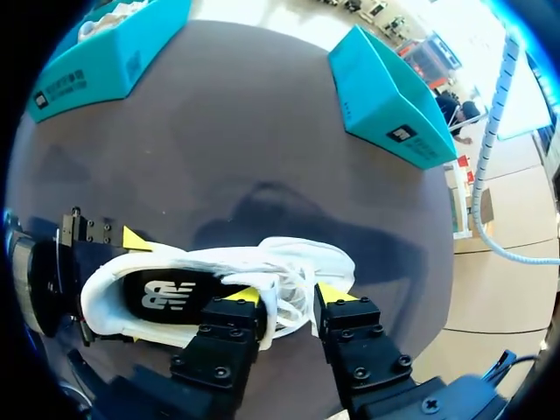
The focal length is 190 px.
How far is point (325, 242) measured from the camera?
0.269m

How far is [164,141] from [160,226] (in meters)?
0.112

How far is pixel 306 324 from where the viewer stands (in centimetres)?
23.4

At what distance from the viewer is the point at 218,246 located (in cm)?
20.4

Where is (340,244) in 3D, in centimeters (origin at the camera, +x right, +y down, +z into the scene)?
(7.6, 4.6, 28.1)

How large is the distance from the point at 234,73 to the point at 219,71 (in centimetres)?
2.9

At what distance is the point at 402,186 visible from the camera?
1.290 ft

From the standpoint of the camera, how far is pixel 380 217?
33.4 centimetres

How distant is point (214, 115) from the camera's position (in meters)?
0.221

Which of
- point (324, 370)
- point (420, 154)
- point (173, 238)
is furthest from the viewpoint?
point (420, 154)

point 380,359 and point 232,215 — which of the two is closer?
point 380,359

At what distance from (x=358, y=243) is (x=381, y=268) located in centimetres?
8.5

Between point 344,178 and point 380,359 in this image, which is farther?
point 344,178

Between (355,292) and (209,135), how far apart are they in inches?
13.09

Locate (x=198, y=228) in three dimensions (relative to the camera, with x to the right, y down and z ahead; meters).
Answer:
(-0.110, 0.016, 0.196)

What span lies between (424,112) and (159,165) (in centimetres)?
74.7

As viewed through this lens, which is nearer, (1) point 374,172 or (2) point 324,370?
(2) point 324,370

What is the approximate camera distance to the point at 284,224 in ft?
0.804

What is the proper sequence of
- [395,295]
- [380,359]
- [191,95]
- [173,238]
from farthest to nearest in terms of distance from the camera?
[395,295] → [191,95] → [173,238] → [380,359]

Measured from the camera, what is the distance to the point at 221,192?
0.704 feet

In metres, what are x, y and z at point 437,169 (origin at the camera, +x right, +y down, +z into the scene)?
(0.587, -0.186, 0.561)

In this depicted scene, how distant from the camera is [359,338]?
64 mm

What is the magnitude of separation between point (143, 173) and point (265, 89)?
235mm
